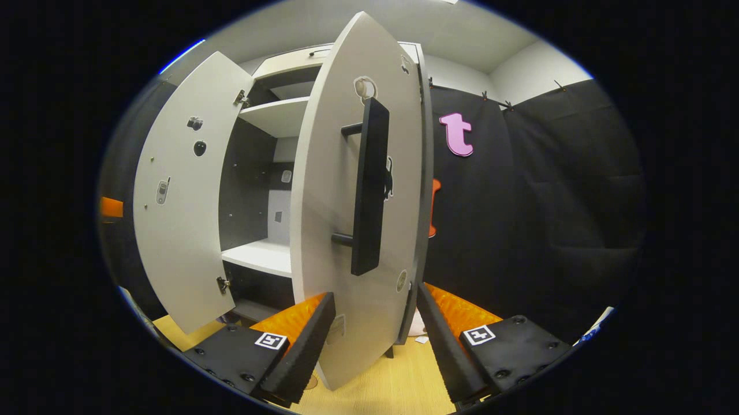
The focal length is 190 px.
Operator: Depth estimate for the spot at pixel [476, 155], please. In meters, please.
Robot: Looks like 0.856 m.
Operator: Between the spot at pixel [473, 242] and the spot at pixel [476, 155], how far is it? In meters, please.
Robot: Looks like 0.537 m.
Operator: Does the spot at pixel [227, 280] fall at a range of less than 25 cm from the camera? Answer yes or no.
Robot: no
